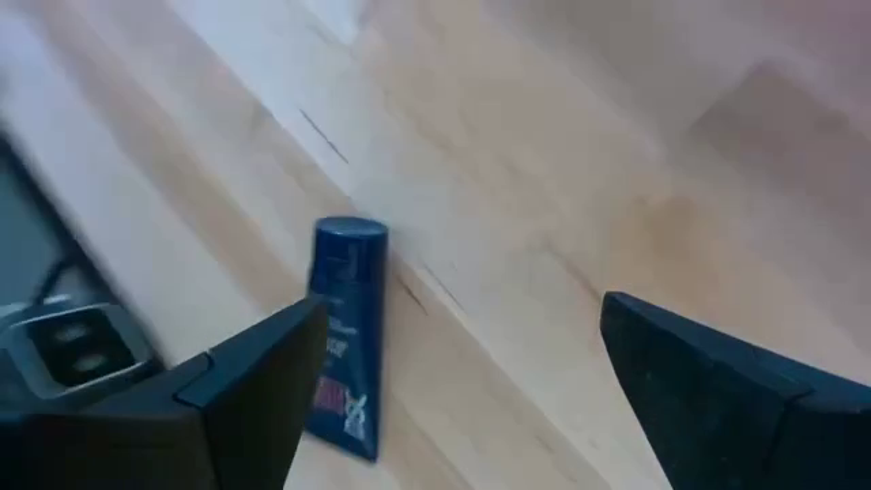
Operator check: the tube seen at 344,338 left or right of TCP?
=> Looks like left.
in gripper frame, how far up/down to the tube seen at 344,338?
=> The gripper should go 4.0 cm down.
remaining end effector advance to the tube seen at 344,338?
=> 5.4 cm in the pointing direction.
